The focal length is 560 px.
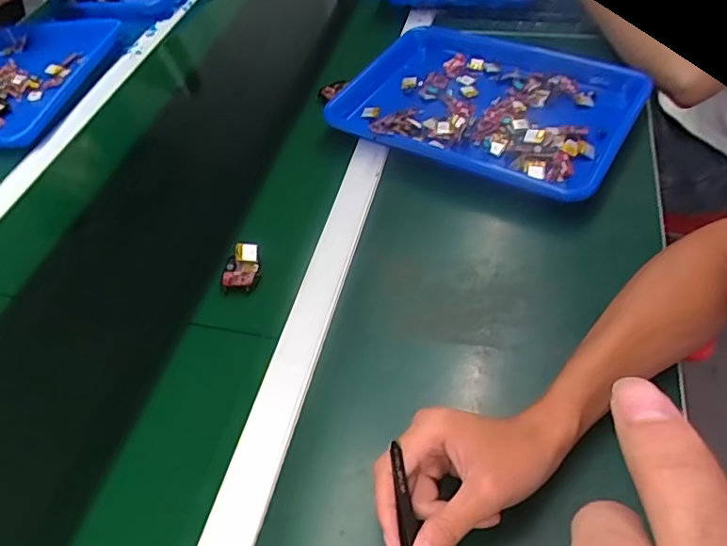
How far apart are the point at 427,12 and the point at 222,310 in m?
0.600

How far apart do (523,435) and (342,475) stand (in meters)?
0.145

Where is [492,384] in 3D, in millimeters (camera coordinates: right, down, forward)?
(108, 93, 471)

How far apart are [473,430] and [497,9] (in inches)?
27.81

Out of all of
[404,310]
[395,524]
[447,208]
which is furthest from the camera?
[447,208]

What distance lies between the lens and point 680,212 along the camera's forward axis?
908 millimetres

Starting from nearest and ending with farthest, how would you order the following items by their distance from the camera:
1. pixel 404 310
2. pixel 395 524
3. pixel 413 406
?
pixel 395 524 → pixel 413 406 → pixel 404 310

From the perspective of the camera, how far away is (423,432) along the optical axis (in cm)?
36.8

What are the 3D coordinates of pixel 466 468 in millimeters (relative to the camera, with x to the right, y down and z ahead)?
(65, 124, 357)

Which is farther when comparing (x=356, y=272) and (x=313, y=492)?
(x=356, y=272)

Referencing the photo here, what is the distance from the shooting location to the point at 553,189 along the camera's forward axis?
567 millimetres

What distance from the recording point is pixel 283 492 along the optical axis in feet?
1.390

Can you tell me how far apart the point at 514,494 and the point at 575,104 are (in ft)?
1.635

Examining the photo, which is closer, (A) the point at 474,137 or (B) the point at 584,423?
(B) the point at 584,423

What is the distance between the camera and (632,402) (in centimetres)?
13.4

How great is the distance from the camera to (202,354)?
0.538 meters

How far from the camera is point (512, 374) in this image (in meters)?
0.477

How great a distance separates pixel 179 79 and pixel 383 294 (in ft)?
7.710

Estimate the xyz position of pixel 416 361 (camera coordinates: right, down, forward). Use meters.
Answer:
(0.046, 0.076, 0.486)

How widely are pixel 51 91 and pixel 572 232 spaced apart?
0.787 meters

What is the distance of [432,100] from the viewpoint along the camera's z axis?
0.714 meters

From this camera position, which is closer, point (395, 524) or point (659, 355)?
point (395, 524)

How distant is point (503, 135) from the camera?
648 mm
